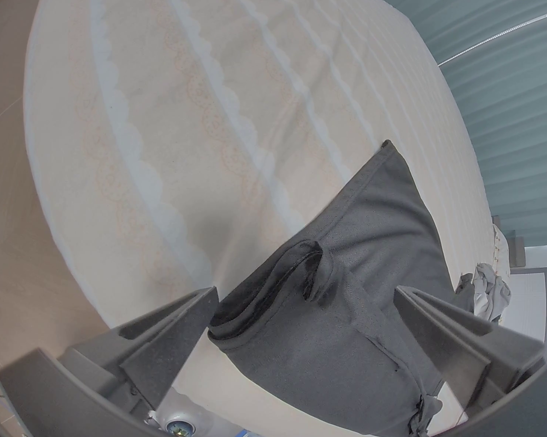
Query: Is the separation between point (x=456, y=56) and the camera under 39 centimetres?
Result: no
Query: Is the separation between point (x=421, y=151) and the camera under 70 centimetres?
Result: yes
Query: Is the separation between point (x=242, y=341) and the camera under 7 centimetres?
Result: no
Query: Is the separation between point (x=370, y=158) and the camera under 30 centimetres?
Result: yes
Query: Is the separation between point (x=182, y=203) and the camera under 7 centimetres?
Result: no
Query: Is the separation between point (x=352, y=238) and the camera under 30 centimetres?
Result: yes
